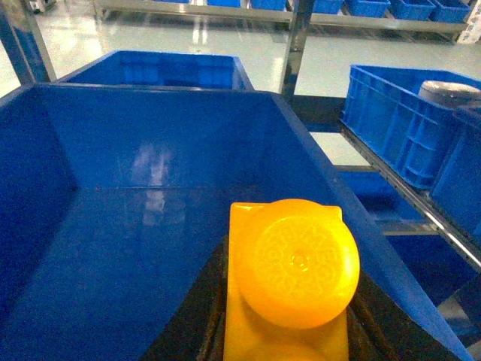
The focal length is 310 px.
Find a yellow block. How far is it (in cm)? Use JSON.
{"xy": [293, 278], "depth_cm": 6.3}
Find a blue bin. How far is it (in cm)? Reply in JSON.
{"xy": [119, 68], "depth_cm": 77.8}
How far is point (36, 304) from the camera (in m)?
0.33
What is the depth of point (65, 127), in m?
0.44
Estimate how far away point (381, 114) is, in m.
0.73
